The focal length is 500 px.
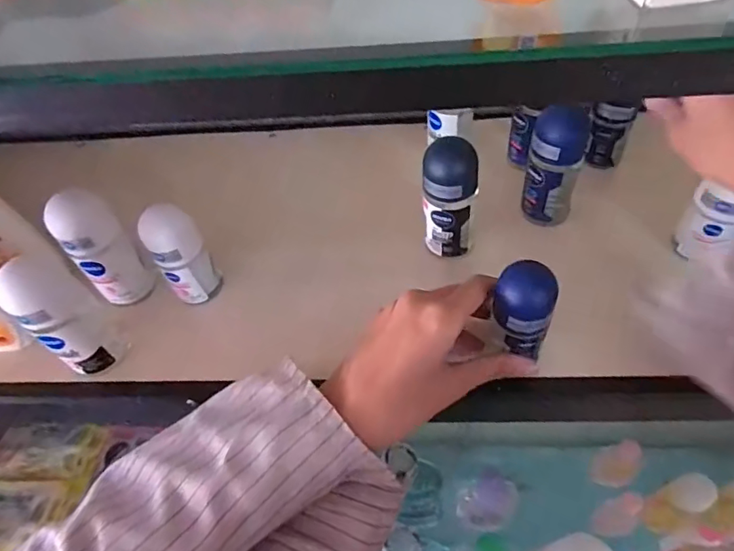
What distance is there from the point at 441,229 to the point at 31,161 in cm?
42.8

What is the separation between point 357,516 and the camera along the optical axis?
0.993ft

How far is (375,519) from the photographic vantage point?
30.2 cm

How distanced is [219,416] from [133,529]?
0.221ft

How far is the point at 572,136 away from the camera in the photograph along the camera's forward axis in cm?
34.2

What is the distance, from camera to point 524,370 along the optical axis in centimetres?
32.5

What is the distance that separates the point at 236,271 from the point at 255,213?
0.272ft

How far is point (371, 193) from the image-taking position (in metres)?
0.72

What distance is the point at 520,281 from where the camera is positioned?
0.29 metres

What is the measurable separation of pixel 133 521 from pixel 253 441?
71 millimetres

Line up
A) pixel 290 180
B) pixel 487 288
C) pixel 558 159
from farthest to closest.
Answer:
pixel 290 180 → pixel 558 159 → pixel 487 288

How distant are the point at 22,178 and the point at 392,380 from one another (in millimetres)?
457

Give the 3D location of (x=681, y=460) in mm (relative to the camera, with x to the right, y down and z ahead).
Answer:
(297, 172, 482)

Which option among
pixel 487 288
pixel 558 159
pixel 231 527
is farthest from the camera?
pixel 558 159

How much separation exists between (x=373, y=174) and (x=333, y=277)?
0.527ft

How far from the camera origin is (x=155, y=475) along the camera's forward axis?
0.30 metres

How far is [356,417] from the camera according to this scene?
0.944ft

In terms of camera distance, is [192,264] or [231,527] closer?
[231,527]

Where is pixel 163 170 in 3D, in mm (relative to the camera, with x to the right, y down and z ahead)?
(-222, -116, 553)

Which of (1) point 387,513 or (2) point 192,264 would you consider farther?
(2) point 192,264

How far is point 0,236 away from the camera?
0.36 metres

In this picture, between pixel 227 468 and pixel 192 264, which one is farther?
pixel 192 264

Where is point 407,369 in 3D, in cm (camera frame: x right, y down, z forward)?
(2.3, 5.1, 28.5)
